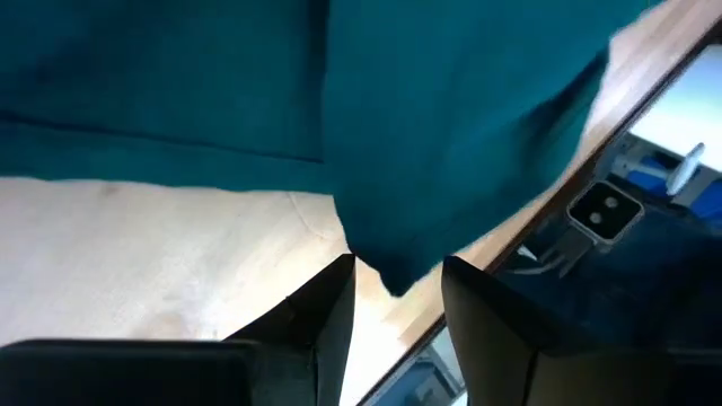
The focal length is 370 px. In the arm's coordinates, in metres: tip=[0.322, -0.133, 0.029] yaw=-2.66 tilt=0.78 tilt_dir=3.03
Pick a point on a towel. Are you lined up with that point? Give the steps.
Towel: pixel (388, 268)
Spot straight below the gripper: (339, 217)
Offset right in the image ≈ 0.010 m
Offset up in the image ≈ -0.022 m
Image right, in the arm's axes = (cos(yaw), sin(yaw)) = (cos(-2.66), sin(-2.66)) = (-0.886, -0.463)
Image up, in the arm's axes = (-sin(yaw), cos(yaw)) = (0.463, -0.886)
Move = offset right × image right + offset up × image up = 0.010 × (-0.886, -0.463) + (-0.022) × (0.463, -0.886) = (-0.019, 0.015) m
Goal = tip + move = (0.322, -0.133) + (-0.019, 0.015) = (0.303, -0.118) m
Length of the move = √((-0.019)² + 0.015²) = 0.024 m
Lined up (within 0.02 m)? 0.024 ≥ 0.02, so no
